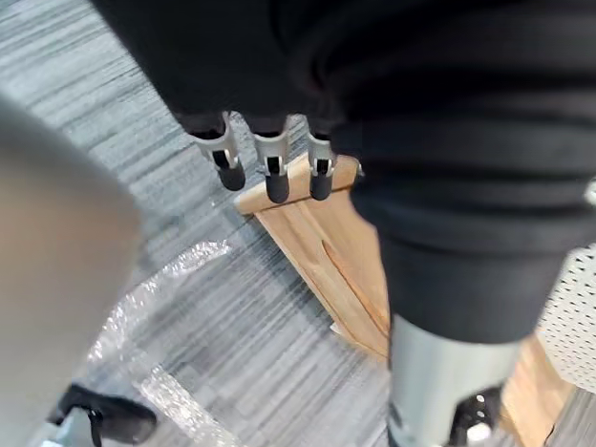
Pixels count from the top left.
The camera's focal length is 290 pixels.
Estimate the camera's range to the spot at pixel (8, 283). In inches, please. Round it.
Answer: ~3 inches.
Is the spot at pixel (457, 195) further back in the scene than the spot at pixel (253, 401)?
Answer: No.
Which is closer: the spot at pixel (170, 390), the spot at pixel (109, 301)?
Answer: The spot at pixel (109, 301).
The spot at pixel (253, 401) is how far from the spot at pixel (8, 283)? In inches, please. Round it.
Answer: ~23 inches.
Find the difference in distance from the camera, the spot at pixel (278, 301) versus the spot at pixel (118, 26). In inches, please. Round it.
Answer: ~20 inches.
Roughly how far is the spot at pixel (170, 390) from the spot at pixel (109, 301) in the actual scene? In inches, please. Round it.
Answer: ~20 inches.
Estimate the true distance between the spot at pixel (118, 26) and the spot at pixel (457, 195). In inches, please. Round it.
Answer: ~3 inches.
